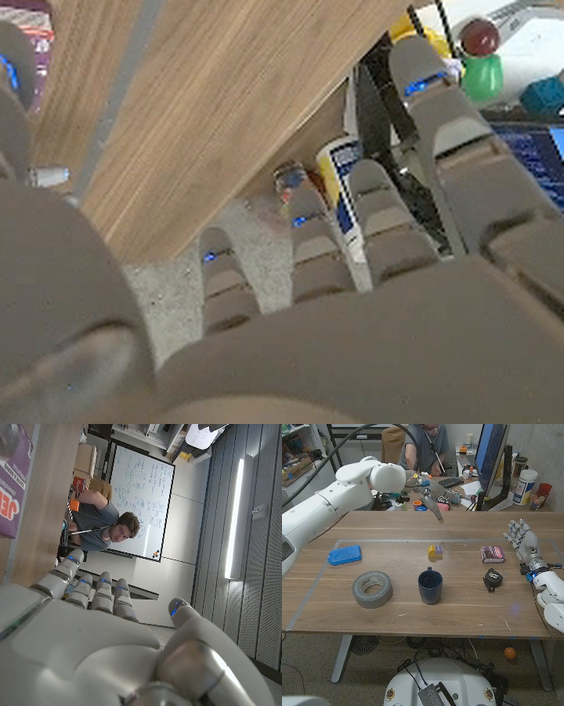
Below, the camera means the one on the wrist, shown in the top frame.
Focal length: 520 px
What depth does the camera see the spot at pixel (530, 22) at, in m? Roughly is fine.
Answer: Roughly 0.87 m from the viewpoint.
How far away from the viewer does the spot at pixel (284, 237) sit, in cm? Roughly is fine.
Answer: That's 117 cm.
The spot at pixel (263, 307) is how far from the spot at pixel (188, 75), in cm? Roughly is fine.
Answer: Around 64 cm.
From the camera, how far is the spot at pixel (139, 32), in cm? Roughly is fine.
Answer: 42 cm.
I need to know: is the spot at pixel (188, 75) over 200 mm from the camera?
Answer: yes
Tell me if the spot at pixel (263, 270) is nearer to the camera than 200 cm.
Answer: yes
